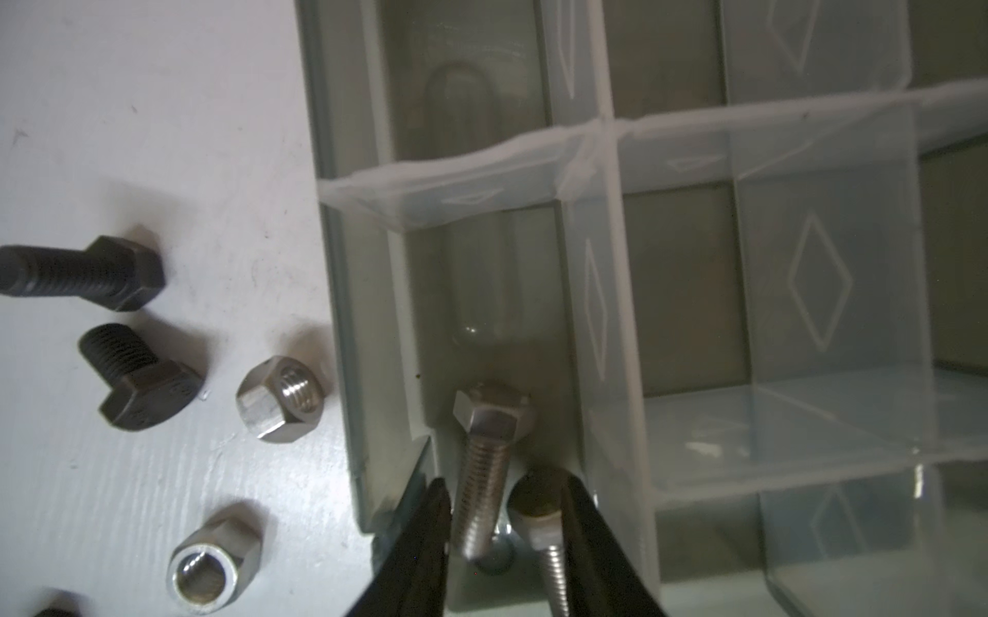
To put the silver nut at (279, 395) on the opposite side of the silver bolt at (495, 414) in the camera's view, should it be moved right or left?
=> right
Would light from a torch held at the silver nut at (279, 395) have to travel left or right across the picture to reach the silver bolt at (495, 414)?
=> right
